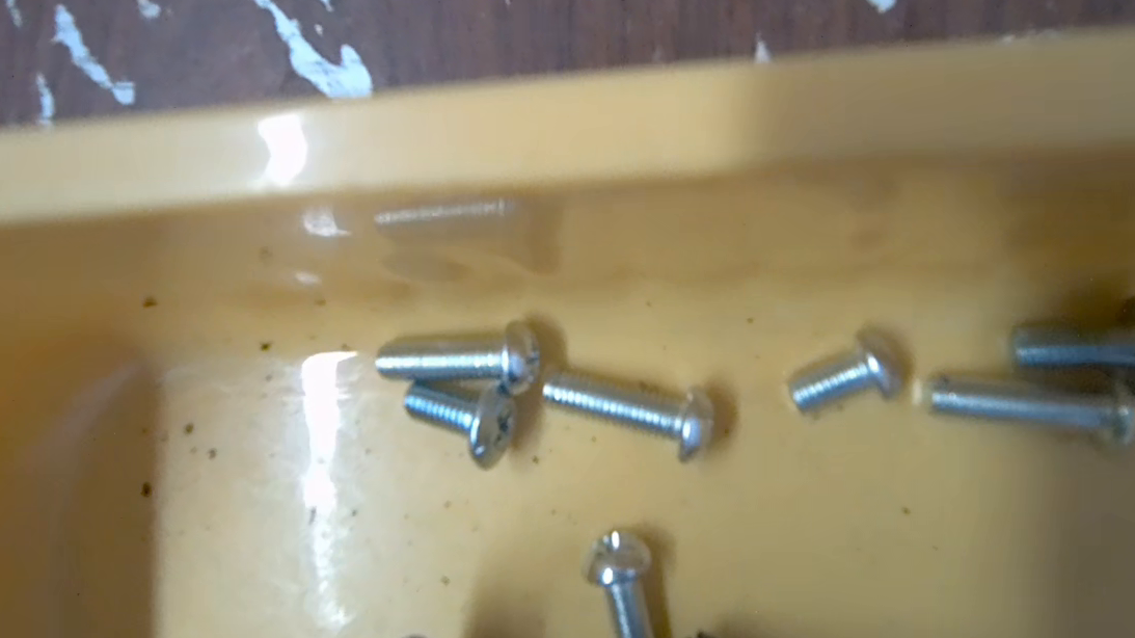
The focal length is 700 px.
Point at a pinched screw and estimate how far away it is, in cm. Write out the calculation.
Location: (438, 359)
Edges: (376, 356), (540, 356)
Size in the image = 540 - 376 = 164 px
Actual size ≈ 2.4 cm
Depth = focal length * actual size / size in the image = 700 * 2.4 / 164 = 10.2 cm
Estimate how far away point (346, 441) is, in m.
0.108
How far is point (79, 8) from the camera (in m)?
0.117
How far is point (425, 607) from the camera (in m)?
0.106
